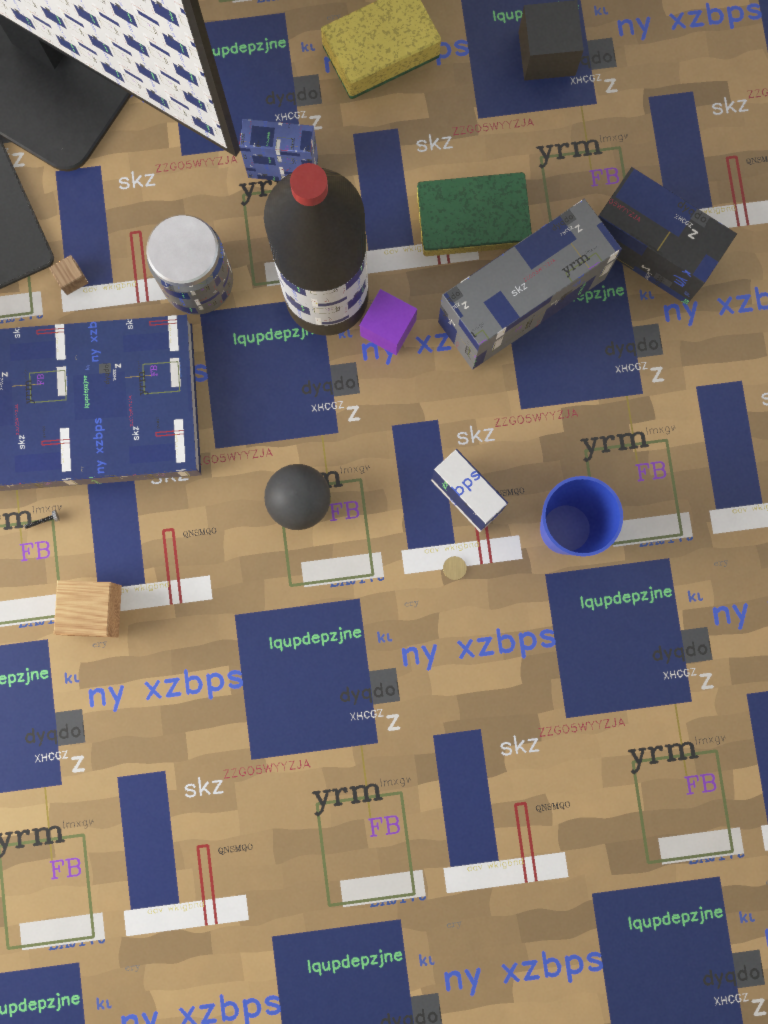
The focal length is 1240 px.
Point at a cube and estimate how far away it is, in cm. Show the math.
Position in the image: (388, 322)
Edges: (376, 344), (400, 300)
Apparent span = sqrt((400 - 376)^2 + (344 - 300)^2) = 50 px
Physical span ≈ 5.2 cm
Depth = focal length * physical span / apparent span = 1240 * 5.2 / 50 = 129.0 cm
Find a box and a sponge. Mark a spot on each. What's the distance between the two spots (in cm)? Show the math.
Box: at (664, 236), depth ≈ 124.1 cm
Sponge: at (473, 213), depth ≈ 129.6 cm
Difference across the image ≈ 19.0 cm
Depth difference = 129.6 - 124.1 = 5.5 cm
Straight-line distance = sqrt(difference across the image^2 + depth difference^2) = sqrt(19.0^2 + 5.5^2) = 19.8 cm
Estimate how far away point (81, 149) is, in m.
1.322
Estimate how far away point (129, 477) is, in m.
1.266
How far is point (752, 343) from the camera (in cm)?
130.5
